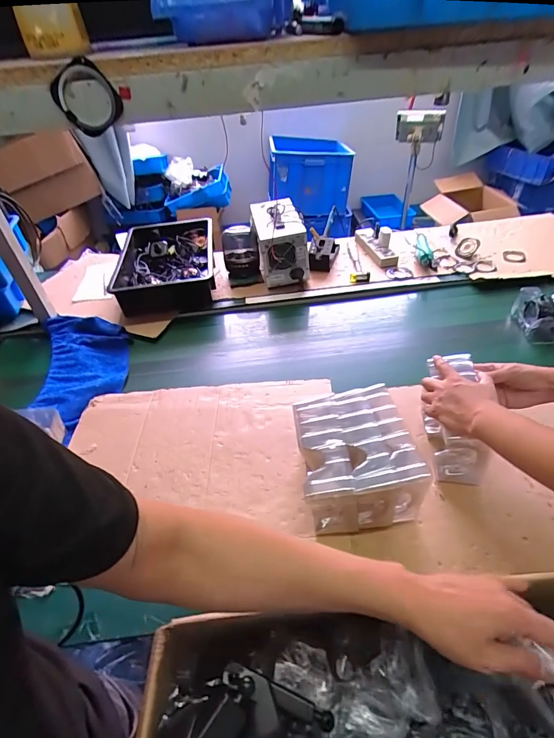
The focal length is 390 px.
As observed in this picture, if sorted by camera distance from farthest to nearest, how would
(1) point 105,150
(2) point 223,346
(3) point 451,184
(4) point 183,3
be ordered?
(3) point 451,184
(1) point 105,150
(2) point 223,346
(4) point 183,3

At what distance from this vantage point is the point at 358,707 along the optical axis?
40.6 cm

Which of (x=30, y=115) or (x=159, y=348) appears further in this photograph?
(x=159, y=348)

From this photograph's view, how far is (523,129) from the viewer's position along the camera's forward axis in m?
1.71

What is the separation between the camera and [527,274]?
95.2 centimetres

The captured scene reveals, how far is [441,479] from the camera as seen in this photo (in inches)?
25.19

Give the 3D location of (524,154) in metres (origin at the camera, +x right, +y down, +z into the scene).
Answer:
(1.114, -0.964, 1.745)

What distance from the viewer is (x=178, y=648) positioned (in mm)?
444

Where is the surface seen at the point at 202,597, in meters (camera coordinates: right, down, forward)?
(-0.064, 0.195, 0.332)

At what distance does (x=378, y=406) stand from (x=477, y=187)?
1857mm

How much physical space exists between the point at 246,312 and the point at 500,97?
4.774 ft

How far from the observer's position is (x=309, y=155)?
1.63 metres

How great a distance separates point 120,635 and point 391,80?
0.74 meters

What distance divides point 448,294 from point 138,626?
37.14 inches

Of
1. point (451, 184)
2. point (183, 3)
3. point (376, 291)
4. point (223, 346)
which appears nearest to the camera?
point (183, 3)

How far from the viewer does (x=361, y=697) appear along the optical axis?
40.1 centimetres

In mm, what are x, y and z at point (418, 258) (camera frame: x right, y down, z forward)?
(374, -292, 1024)

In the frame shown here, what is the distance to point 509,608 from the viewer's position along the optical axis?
1.040 ft

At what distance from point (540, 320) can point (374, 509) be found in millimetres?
569

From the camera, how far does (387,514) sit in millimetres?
569

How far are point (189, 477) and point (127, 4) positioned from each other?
667 mm

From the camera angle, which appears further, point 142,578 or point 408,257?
point 408,257
